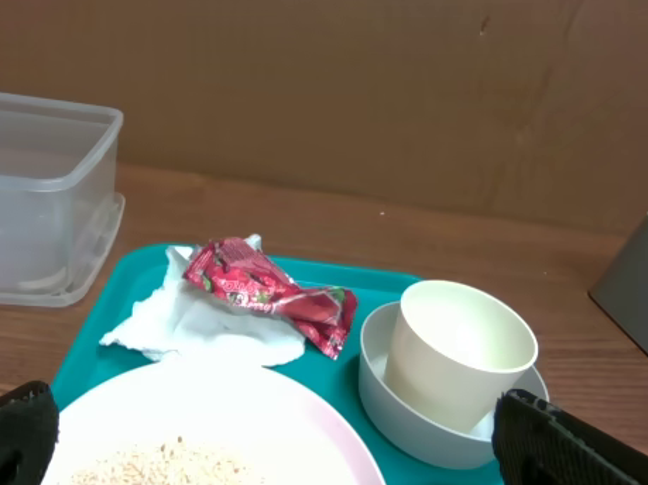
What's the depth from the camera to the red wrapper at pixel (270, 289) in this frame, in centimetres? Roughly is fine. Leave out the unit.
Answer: 34
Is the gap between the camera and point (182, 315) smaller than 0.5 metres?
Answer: yes
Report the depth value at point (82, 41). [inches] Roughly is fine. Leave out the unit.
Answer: 20
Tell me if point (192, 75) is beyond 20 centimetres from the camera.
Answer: yes
